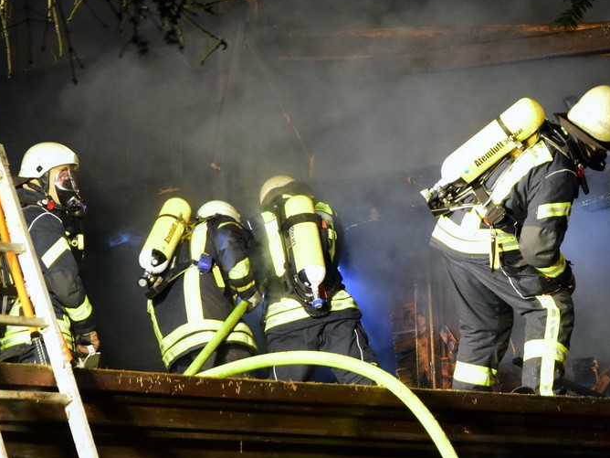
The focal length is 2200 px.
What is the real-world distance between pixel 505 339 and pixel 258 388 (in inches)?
179

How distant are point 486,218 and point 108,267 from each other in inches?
260

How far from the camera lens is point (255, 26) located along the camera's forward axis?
55.0ft

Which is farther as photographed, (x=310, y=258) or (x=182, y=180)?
(x=182, y=180)

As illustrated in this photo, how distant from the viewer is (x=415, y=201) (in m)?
17.0

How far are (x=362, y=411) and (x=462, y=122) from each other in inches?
362

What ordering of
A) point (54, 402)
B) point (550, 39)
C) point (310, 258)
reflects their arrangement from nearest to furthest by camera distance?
point (54, 402)
point (310, 258)
point (550, 39)

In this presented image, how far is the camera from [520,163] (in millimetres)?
11534

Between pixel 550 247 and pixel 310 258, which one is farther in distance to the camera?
pixel 310 258

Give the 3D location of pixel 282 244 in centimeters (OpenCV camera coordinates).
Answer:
(-14, 10, 1409)

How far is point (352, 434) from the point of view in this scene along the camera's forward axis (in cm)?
845

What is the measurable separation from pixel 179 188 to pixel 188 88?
2.63 ft

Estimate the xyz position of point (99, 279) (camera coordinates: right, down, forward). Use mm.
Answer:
(-1657, 406, 17774)

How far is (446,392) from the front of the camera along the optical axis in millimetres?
8731

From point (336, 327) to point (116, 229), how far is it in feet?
12.9

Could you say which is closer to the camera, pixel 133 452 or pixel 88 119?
pixel 133 452

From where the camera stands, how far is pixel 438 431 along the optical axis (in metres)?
7.82

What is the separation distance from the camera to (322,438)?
836cm

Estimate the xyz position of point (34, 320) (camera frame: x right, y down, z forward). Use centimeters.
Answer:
(-89, 30, 722)

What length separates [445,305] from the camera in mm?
16765

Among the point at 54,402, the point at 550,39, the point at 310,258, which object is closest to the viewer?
the point at 54,402

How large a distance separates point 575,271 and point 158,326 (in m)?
4.06

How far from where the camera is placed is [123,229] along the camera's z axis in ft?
58.1
